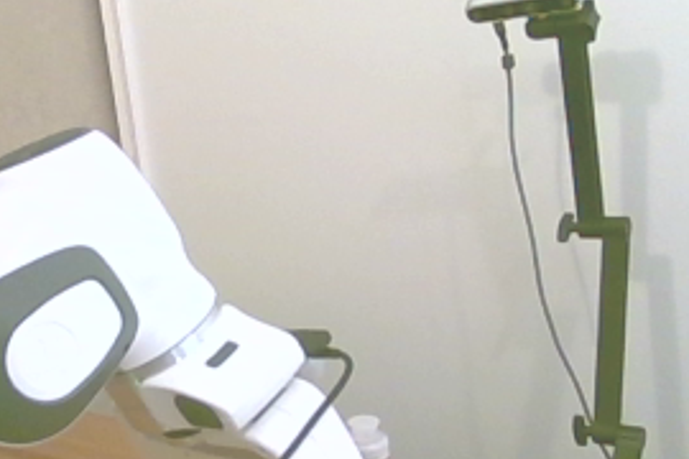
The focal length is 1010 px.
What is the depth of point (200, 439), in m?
0.621
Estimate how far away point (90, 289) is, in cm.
50.4
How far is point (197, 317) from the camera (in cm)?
56.4
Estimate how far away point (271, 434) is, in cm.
53.7
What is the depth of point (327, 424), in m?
0.551
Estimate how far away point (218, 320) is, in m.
0.576
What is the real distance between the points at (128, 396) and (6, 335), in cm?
11.8
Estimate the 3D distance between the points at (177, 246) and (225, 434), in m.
0.109
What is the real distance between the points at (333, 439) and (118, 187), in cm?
18.0
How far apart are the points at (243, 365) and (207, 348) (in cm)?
2.8
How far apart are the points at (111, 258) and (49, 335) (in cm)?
5.9
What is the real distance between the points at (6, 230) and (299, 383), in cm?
18.0
